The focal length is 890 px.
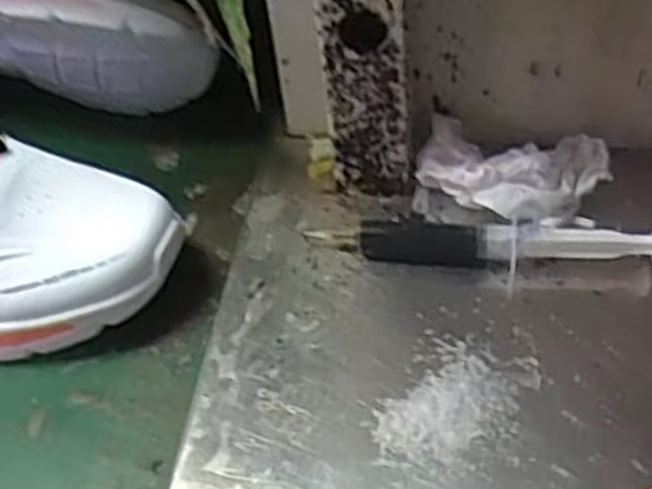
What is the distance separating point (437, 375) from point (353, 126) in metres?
0.13

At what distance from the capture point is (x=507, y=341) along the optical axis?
40.0cm

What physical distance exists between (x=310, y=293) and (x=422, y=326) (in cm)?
5.8

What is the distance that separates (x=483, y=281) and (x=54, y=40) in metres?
0.26

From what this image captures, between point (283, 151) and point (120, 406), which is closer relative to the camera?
point (120, 406)

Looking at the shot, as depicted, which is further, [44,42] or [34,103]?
[34,103]

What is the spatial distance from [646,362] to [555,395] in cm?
4.6

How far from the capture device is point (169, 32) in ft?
1.63

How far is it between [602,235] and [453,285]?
2.99 inches

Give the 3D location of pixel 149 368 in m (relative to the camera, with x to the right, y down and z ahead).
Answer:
(-0.083, 0.061, 0.446)

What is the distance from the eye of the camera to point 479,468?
356 millimetres

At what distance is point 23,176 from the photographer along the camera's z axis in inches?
17.66

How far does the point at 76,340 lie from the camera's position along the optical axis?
44.5 centimetres

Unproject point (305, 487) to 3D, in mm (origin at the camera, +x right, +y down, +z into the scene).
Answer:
(-8, 98, 357)

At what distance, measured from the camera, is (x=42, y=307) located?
1.431 ft

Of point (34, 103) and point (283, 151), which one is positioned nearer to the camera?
point (283, 151)

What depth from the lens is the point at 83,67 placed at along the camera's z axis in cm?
53.2

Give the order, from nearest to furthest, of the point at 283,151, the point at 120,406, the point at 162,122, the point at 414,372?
1. the point at 414,372
2. the point at 120,406
3. the point at 283,151
4. the point at 162,122

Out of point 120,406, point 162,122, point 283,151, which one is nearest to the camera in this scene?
point 120,406

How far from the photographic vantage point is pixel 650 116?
0.46 m

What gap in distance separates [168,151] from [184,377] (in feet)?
0.53

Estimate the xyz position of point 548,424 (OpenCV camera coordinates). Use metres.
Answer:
(0.095, 0.077, 0.367)

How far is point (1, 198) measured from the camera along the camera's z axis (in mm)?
442
